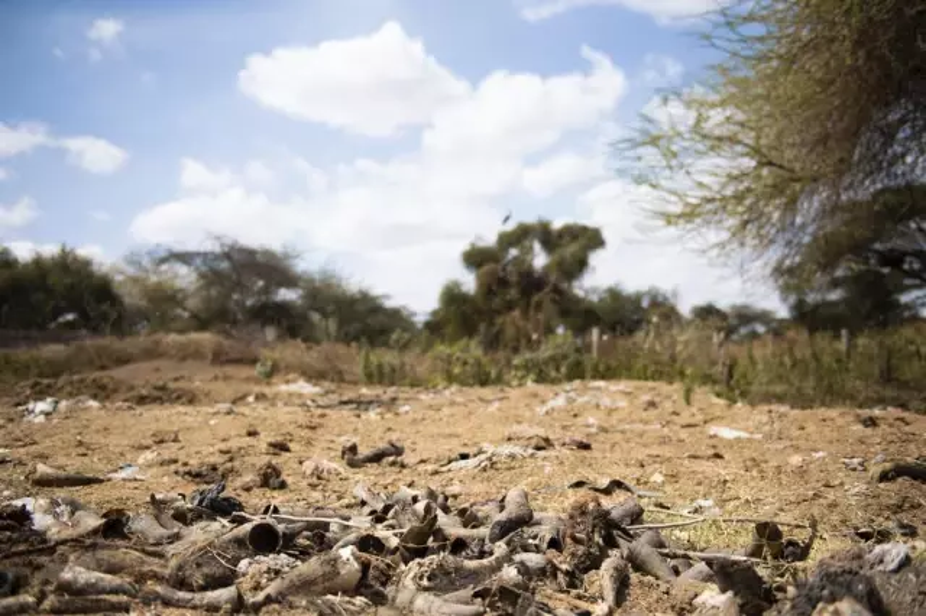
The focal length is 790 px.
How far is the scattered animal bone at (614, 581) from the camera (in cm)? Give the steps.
Edge pixels: (615, 555), (613, 609)
Actual size ≈ 19.4 cm
Size in pixels = √((615 − 613)² + (609 − 555)²) = 54 px
Depth = focal length × actual size / size in pixels = 790 × 19.4 / 54 = 283.8 cm
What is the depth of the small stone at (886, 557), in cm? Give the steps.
Edge pixels: (866, 557), (911, 557)
Actual size ≈ 14.6 cm
Size in pixels = 911 − 866 = 45 px
Depth = focal length × actual size / size in pixels = 790 × 14.6 / 45 = 256.3 cm
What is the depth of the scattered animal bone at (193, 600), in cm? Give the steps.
Edge pixels: (149, 598), (242, 599)
Actual size ≈ 29.3 cm
Size in pixels = √((242 − 149)² + (599 − 598)²) = 93 px
Depth = focal length × actual size / size in pixels = 790 × 29.3 / 93 = 248.9 cm
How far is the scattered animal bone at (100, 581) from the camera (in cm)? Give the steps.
Edge pixels: (57, 575), (135, 595)
Actual size ≈ 25.1 cm
Size in pixels = √((135 − 57)² + (595 − 575)²) = 81 px
Depth = focal length × actual size / size in pixels = 790 × 25.1 / 81 = 244.8 cm
